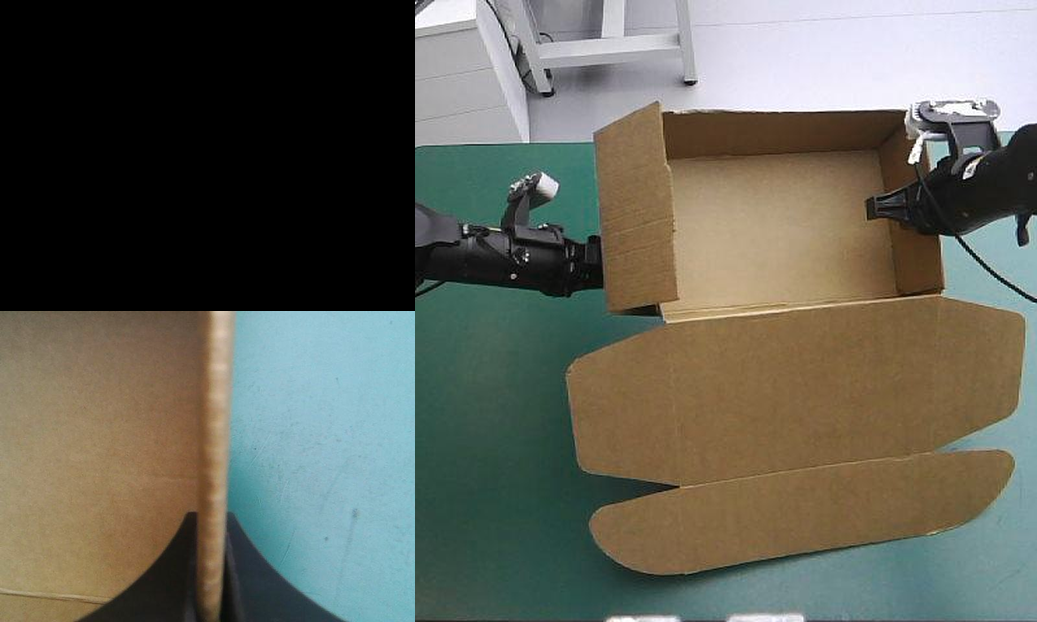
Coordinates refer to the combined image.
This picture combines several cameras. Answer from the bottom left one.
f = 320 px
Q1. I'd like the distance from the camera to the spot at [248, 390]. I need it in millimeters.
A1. 371

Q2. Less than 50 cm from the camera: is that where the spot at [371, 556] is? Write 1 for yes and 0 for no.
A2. 1

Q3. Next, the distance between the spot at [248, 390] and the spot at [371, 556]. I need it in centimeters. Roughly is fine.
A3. 21

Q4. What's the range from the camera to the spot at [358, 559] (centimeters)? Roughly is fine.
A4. 32

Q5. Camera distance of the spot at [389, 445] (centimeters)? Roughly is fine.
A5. 33

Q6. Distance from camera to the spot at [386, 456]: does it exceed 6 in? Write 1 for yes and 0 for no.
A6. 1

